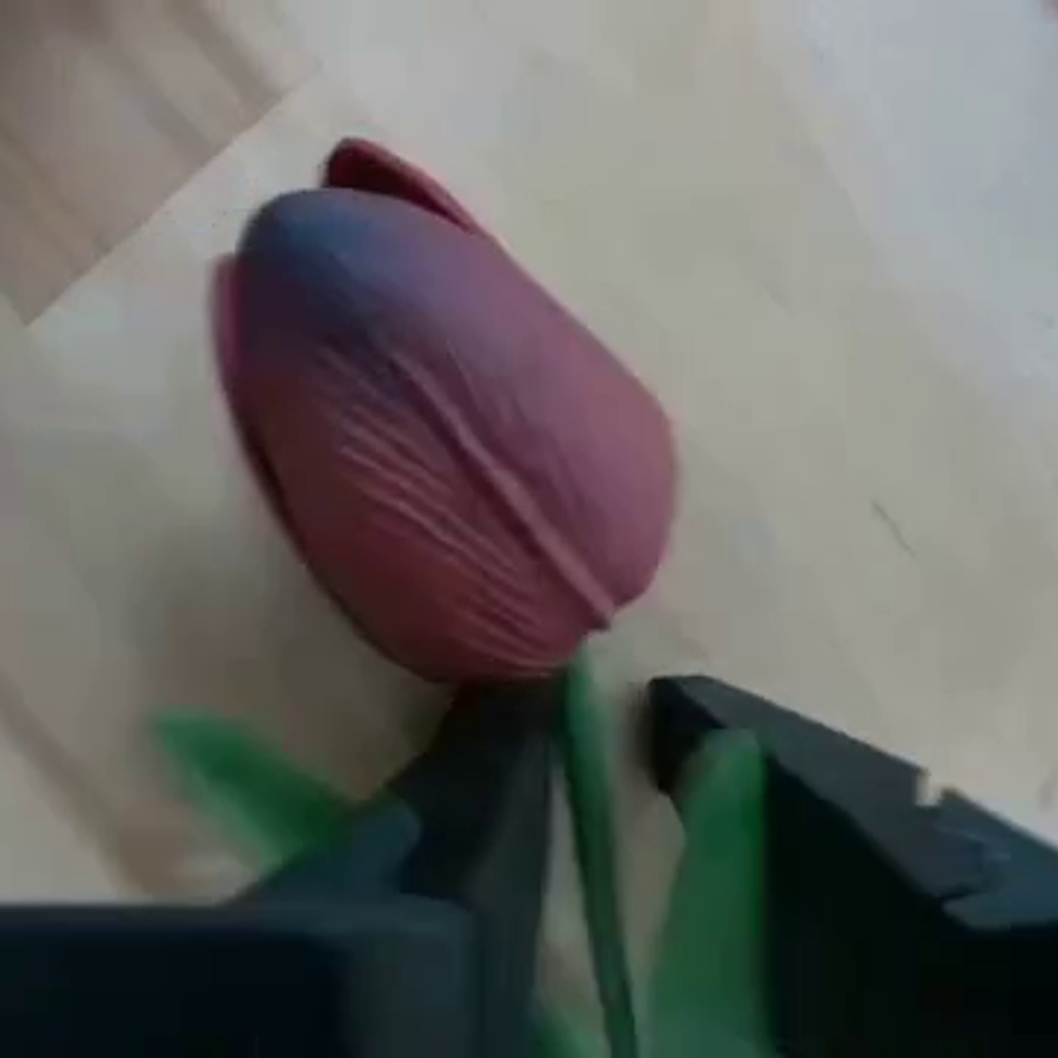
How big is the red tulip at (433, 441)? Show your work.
Actual size ≈ 4.6 cm
Edges: (239, 247), (611, 619)
Size in pixels = √((611 - 239)² + (619 - 247)²) = 526 px
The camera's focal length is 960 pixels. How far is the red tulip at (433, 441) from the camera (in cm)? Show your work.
Depth = focal length × actual size / size in pixels = 960 × 4.6 / 526 = 8.4 cm
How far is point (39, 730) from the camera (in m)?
0.106
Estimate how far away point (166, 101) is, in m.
0.100
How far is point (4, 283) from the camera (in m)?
0.102
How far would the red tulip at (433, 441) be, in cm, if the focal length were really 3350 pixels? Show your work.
Depth = focal length × actual size / size in pixels = 3350 × 4.6 / 526 = 29.3 cm
